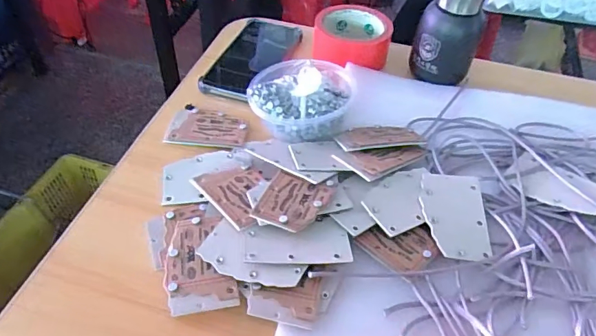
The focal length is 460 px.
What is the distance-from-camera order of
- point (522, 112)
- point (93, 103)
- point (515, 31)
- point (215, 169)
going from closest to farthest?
point (215, 169)
point (522, 112)
point (515, 31)
point (93, 103)

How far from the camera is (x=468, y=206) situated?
1.327 feet

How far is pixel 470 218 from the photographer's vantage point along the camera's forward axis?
398mm

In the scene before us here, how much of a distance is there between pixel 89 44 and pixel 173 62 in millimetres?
901

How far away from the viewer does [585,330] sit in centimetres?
34.6

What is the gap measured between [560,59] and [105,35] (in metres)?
1.549

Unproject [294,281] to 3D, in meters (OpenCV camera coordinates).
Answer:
(-0.003, 0.087, 0.350)

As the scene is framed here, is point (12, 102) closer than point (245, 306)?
No

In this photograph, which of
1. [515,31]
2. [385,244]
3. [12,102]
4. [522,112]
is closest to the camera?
[385,244]

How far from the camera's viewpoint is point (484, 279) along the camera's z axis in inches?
14.49

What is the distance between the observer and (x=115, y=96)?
1.840 meters

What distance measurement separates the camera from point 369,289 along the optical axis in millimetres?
359

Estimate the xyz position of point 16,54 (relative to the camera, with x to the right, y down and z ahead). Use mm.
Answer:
(-959, -388, 1562)

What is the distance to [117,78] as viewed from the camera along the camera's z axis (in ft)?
6.024

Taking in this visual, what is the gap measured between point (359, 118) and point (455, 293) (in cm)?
21.6

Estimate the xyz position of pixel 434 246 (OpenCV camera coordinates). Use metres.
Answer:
(0.113, 0.065, 0.380)

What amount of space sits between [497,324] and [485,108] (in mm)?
265

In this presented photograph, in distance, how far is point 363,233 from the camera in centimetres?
38.5

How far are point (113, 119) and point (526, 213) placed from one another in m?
1.734

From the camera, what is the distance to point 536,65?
103.1 centimetres

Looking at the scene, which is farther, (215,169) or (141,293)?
(215,169)

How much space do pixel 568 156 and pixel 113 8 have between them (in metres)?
1.748

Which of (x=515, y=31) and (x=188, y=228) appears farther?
(x=515, y=31)
